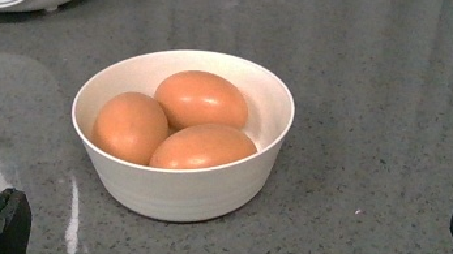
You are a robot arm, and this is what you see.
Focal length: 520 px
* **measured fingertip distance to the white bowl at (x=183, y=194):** 5.7 in.
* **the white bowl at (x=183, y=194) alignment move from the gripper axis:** Left 0.4 in, then down 3.7 in.
